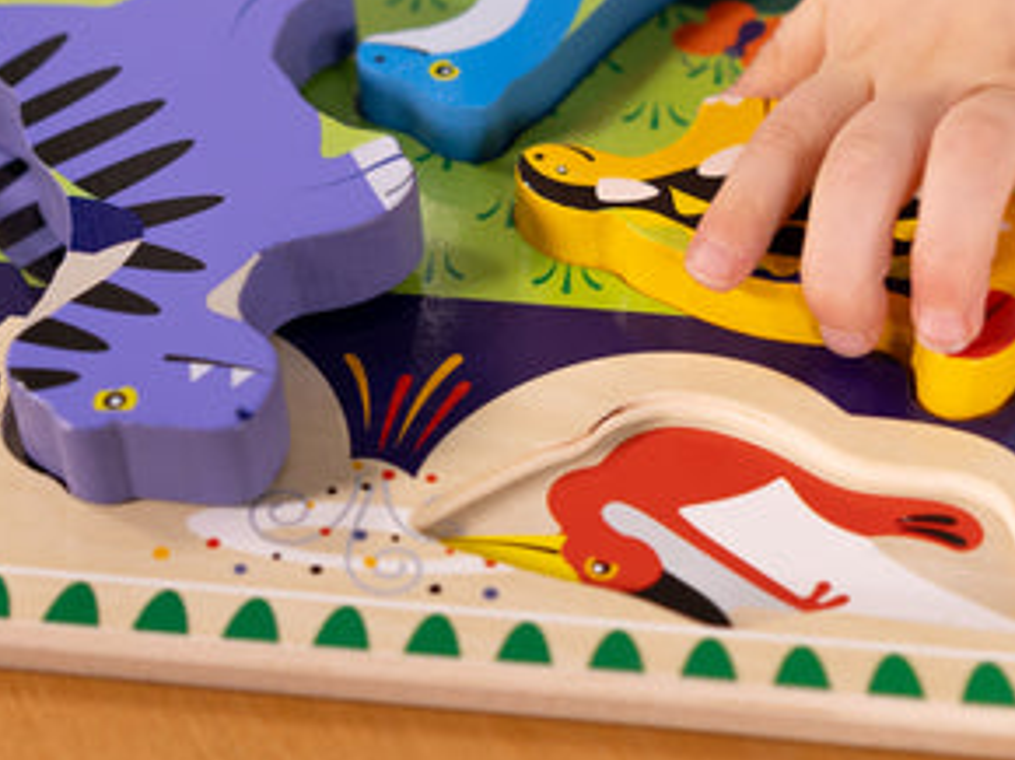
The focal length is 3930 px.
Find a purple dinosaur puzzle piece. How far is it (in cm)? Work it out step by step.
Position in the image: (166, 211)
Edge pixels: (124, 1), (215, 499)
Span in pixels = sqrt((215 - 124)^2 + (499 - 1)^2) = 506 px
Physical span: about 7.9 cm
Distance = focal length * physical span / span in pixels = 3930 * 7.9 / 506 = 61.4 cm
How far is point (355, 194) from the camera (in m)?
0.611
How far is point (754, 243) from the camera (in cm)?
61.3
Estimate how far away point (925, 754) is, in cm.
56.1
